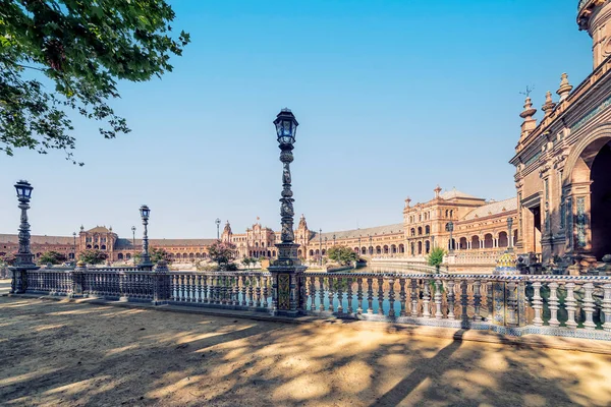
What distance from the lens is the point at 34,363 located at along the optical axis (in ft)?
13.3

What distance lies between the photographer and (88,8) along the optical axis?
3527 mm

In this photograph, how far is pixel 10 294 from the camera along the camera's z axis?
1161 centimetres

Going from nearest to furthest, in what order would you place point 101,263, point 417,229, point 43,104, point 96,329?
point 96,329 → point 43,104 → point 101,263 → point 417,229

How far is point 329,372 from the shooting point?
11.8 feet

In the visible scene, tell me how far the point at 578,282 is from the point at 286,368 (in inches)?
192

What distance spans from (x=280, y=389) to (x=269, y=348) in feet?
4.39

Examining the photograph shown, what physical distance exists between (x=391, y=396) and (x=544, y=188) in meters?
17.5

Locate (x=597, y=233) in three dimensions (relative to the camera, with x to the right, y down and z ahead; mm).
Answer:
(13828, 1424, 13148)

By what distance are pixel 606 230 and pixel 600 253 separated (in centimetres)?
154

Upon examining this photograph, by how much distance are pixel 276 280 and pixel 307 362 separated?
2.70m

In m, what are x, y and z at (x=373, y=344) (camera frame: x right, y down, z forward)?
(1.13, 2.34, 4.61)

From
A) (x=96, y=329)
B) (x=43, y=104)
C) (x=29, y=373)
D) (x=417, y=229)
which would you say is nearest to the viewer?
(x=29, y=373)

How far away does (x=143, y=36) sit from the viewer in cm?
450

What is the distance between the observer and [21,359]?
4242mm

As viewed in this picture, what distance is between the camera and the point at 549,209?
1445 cm

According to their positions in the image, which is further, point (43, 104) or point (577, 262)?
point (577, 262)

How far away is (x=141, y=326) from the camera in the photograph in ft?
19.9

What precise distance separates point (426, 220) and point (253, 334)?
231ft

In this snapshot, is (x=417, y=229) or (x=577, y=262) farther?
(x=417, y=229)

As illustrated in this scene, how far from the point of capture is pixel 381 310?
5773 millimetres

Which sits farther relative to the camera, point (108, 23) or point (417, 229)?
point (417, 229)

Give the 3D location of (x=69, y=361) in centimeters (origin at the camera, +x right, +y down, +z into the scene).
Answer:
(-348, 234, 409)
